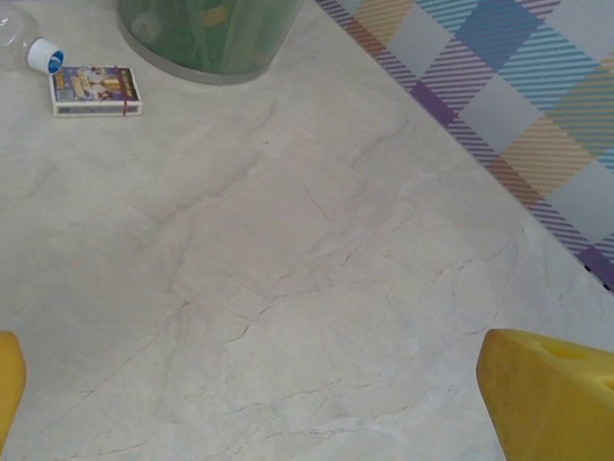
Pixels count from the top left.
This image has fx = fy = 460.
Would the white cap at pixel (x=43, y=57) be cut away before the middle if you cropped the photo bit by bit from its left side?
Yes.
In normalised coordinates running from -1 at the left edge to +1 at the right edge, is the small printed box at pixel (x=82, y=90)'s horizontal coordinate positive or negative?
Negative.
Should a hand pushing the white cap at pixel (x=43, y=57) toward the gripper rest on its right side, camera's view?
No.
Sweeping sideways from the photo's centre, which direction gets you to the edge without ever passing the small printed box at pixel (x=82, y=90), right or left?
Right.
